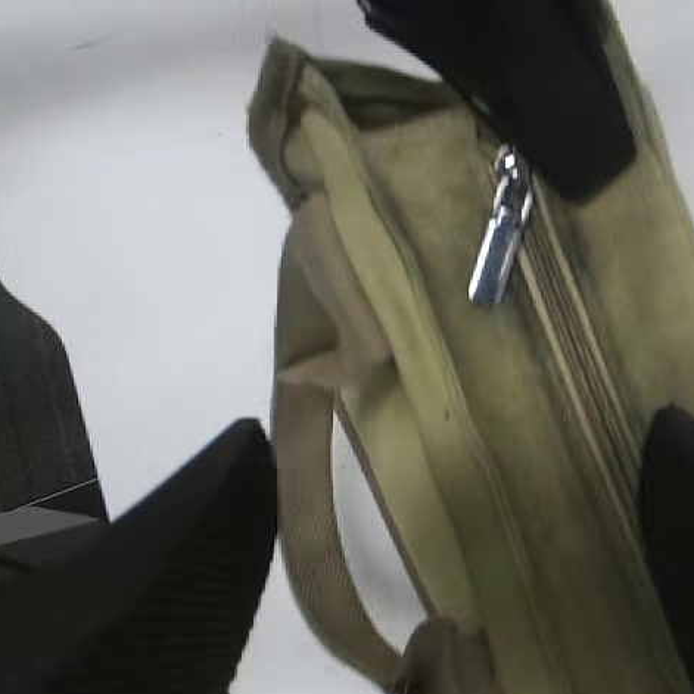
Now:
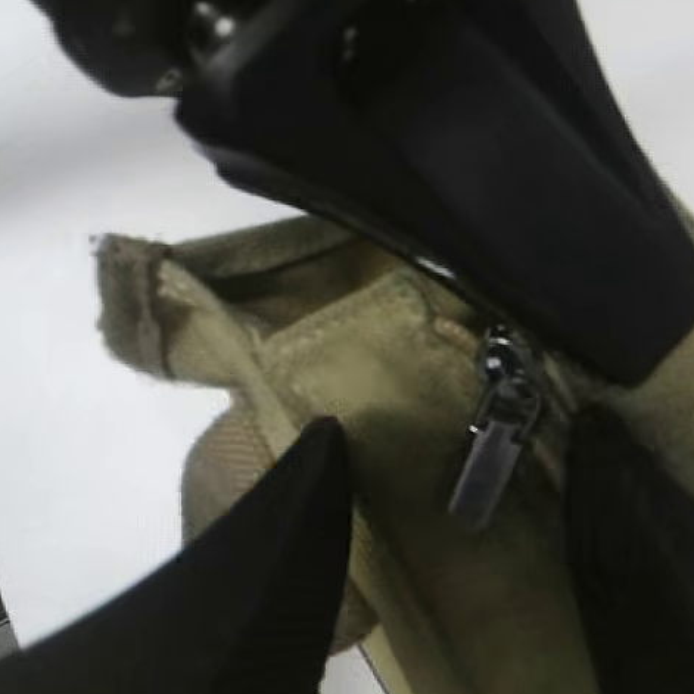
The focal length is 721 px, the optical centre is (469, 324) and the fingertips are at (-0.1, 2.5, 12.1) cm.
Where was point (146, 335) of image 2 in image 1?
[276, 123]
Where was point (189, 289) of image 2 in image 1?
[319, 86]
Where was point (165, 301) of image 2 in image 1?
[299, 94]
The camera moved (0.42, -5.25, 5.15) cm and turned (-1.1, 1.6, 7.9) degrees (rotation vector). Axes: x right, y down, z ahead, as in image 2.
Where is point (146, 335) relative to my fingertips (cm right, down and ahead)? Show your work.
Same point in image 1: (276, 123)
Lens distortion: small
Without the rotation = (276, 123) rotated by (1.1, -1.6, -7.9) degrees = (226, 137)
Parallax in y = 137 - 335 = -198 px
Pixels from centre = 137 - 324 = -187 px
Depth = (focal length * move down - pixels from centre * move ahead) / parallax = (721 * (-5.25) - (-187) * 5.15) / (-198) = (-3785.25 - (-963.05)) / (-198) = -2822.2 / (-198) = 14.3 cm
Right of the camera = (x - centre x) * depth / focal length = (146 - 469) * 14.3 / 721 = -6.4 cm
Down from the camera = (y - centre y) * depth / focal length = (335 - 324) * 14.3 / 721 = 0.2 cm
From the fingertips = (right, down, depth) - fingertips = (-6.4, 0.2, 14.3) - (-0.1, 2.5, 12.1) = (-6.3, -2.3, 2.2) cm
Between the fingers? no
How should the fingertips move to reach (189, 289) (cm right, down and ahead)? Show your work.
Same point in image 1: (319, 86)
Lens distortion: small
Without the rotation = (319, 86) rotated by (1.1, -1.6, -7.9) degrees = (264, 94)
Parallax in y = 94 - 289 = -195 px
Pixels from centre = 94 - 324 = -230 px
Depth = (focal length * move down - pixels from centre * move ahead) / parallax = (721 * (-5.25) - (-230) * 5.15) / (-195) = (-3785.25 - (-1184.5)) / (-195) = -2600.75 / (-195) = 13.3 cm
Right of the camera = (x - centre x) * depth / focal length = (189 - 469) * 13.3 / 721 = -5.2 cm
Down from the camera = (y - centre y) * depth / focal length = (289 - 324) * 13.3 / 721 = -0.6 cm
From the fingertips = (right, down, depth) - fingertips = (-5.2, -0.6, 13.3) - (-0.1, 2.5, 12.1) = (-5.1, -3.1, 1.2) cm
Between the fingers? no
